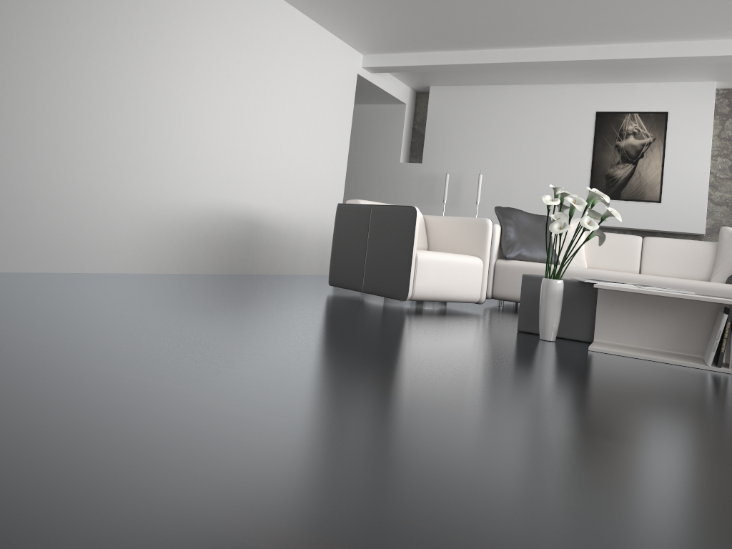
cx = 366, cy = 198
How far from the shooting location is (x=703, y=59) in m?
5.66

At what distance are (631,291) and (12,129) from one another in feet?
11.1

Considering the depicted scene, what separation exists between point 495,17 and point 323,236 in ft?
9.09

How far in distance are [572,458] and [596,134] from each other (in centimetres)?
641

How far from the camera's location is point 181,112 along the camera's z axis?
4.69m

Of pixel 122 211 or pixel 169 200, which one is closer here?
pixel 122 211

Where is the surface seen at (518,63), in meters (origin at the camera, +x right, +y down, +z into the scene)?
(1.54, -1.37, 6.35)

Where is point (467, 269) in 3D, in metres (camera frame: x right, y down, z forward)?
(0.69, 0.48, 4.30)

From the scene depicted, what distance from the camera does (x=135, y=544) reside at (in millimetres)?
759

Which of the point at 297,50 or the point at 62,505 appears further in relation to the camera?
the point at 297,50

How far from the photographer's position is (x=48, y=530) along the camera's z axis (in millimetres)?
767

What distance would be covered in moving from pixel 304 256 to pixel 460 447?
16.8 feet

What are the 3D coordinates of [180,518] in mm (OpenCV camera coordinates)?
(-247, 425, 837)

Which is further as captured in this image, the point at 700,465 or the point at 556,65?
the point at 556,65

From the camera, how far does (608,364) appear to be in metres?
2.63

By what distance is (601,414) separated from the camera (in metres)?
1.71

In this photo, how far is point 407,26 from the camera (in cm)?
605

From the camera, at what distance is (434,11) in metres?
5.60

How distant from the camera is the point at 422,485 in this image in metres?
1.05

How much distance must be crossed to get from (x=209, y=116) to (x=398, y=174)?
12.1 ft

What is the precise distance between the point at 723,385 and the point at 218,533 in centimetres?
225

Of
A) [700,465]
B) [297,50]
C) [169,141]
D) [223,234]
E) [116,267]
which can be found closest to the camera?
[700,465]

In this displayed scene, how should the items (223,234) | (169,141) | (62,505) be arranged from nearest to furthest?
(62,505)
(169,141)
(223,234)
